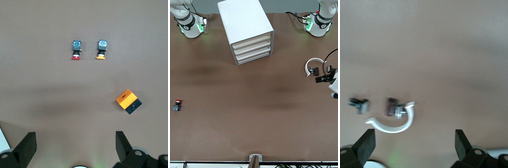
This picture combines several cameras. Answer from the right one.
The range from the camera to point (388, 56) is 414 mm.
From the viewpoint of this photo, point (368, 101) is 486 mm away.
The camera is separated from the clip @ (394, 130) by 518 mm.
